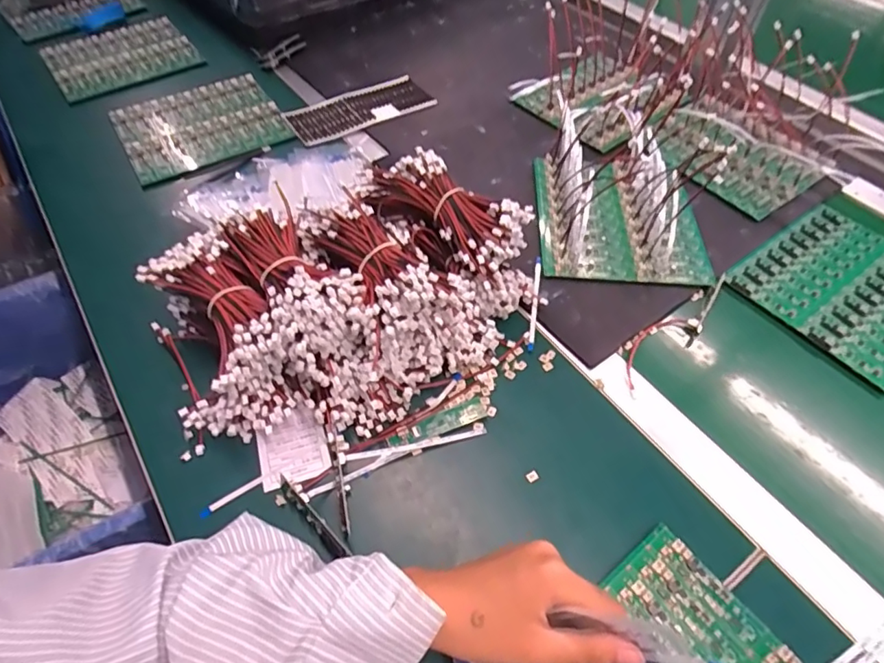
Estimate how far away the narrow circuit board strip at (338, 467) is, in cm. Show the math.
Edge pixels: (328, 411), (349, 538)
Physical size ≈ 10.2 cm
Size in the image = √((349 − 328)² + (538 − 411)²) = 129 px
Focal length ≈ 520 px
Distance from the camera = focal length × physical size / size in the image = 520 × 10.2 / 129 = 41.1 cm
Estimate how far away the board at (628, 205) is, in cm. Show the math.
Edge pixels: (538, 228), (698, 228)
Physical size ≈ 17.3 cm
Size in the image = 698 − 538 = 160 px
Distance from the camera = focal length × physical size / size in the image = 520 × 17.3 / 160 = 56.2 cm
